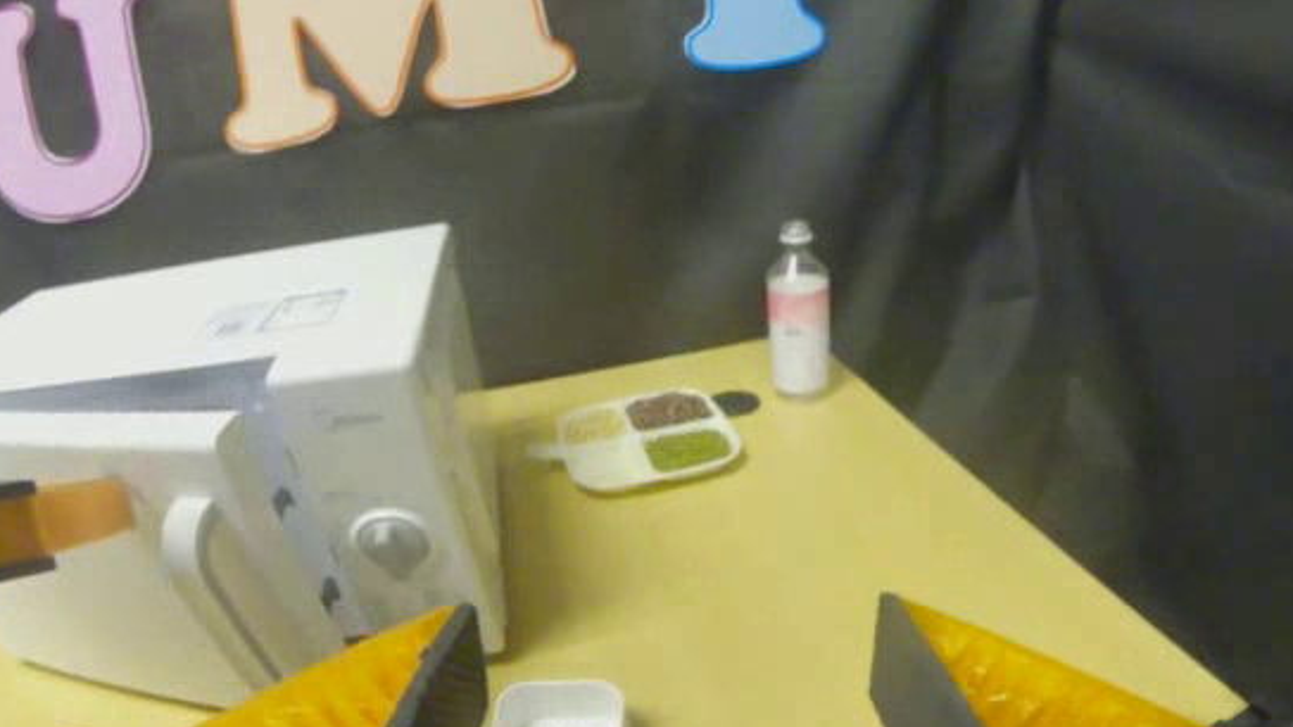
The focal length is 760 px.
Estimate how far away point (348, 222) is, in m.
0.761
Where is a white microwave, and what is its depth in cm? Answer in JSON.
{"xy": [262, 473], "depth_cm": 35.4}
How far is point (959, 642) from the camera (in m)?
0.112
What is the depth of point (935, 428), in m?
1.001
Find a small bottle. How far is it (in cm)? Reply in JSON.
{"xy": [799, 312], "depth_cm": 72.5}
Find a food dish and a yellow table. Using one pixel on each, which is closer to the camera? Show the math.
Food dish: at (645, 440), depth ≈ 68.8 cm
Yellow table: at (783, 640), depth ≈ 43.9 cm
Compare the depths: 43.9 < 68.8
Closer: yellow table
